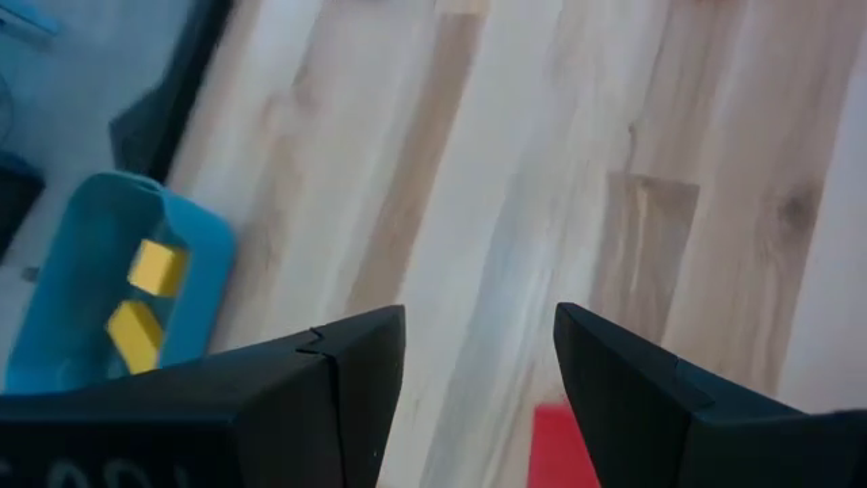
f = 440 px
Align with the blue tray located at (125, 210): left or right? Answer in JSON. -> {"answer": "left"}
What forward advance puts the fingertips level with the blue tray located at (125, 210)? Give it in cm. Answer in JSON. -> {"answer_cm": 19.9}
